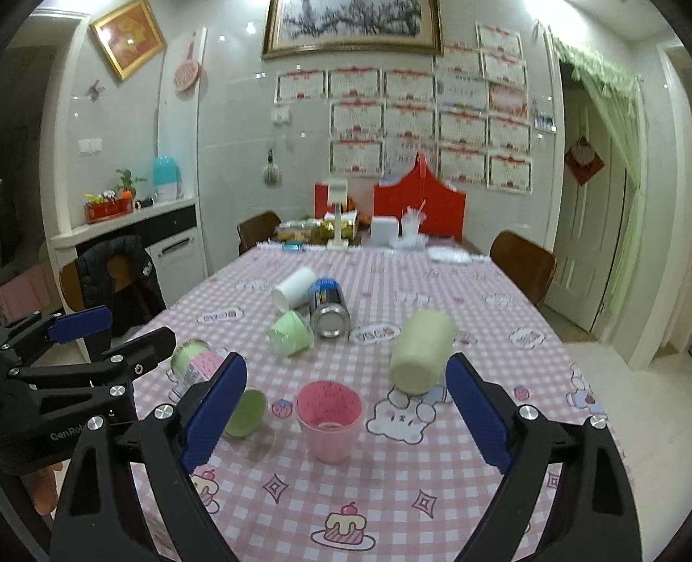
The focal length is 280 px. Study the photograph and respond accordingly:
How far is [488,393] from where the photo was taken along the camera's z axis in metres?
0.081

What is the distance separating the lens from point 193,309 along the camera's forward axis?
51.7 cm

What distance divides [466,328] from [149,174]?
1851 millimetres

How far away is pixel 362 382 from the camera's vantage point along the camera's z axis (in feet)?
1.160

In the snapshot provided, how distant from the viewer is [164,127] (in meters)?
1.272

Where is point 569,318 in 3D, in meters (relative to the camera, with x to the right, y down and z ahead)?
(1.919, 0.316, 1.773)

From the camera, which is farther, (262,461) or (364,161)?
(364,161)

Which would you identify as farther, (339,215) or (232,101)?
(232,101)

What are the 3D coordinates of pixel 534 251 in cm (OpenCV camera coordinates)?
(65.1, -10.1, 78.9)

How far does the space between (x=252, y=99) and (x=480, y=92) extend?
1.212 meters

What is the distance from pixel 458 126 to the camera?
1.134 meters

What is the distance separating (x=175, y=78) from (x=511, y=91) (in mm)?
1936

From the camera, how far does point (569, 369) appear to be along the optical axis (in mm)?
334

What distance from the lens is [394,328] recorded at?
18.95 inches

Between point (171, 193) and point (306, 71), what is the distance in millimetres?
1035

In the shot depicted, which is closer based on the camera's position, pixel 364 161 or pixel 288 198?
pixel 364 161

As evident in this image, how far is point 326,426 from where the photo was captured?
0.278m

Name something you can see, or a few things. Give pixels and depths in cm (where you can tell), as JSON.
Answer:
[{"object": "pink cup", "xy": [331, 426]}, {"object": "small green cup", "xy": [290, 332], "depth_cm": 38.4}, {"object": "pink checked tablecloth", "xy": [391, 491], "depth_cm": 20.4}, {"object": "blue can", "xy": [328, 308], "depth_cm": 42.8}, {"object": "white cup", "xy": [295, 288], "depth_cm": 51.8}, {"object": "cream cup", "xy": [420, 352], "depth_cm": 31.1}]
